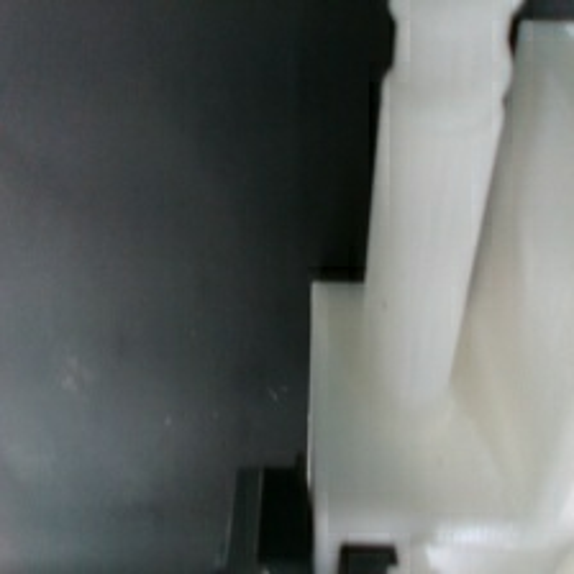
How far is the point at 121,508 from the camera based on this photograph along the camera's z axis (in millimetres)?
120

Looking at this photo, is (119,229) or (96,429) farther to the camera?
(96,429)

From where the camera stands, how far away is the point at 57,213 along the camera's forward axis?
74mm

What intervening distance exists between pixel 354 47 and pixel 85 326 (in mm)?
67

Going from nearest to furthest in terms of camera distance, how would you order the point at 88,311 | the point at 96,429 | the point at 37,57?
the point at 37,57 → the point at 88,311 → the point at 96,429

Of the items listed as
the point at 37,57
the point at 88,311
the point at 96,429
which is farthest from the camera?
the point at 96,429

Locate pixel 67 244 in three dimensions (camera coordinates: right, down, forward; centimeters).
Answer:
(-4.2, -0.4, 7.6)

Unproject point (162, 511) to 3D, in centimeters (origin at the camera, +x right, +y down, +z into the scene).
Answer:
(-3.8, 3.8, 12.0)

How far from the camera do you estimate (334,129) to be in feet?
0.220

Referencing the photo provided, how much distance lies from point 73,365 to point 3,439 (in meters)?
0.032

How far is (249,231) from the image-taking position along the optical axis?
0.079m

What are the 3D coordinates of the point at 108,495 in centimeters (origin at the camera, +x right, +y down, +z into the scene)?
(-5.3, 3.5, 11.8)

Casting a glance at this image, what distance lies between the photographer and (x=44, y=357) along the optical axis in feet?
0.308

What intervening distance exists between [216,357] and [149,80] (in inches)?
1.66

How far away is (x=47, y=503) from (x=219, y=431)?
0.189ft

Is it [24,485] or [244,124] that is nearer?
[244,124]

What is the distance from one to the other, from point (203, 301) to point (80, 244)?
25mm

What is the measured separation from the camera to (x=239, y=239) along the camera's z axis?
8.3 cm

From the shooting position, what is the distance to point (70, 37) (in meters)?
0.062

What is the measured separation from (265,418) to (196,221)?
36 millimetres

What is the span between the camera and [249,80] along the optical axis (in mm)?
69

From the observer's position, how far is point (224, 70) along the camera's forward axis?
70mm
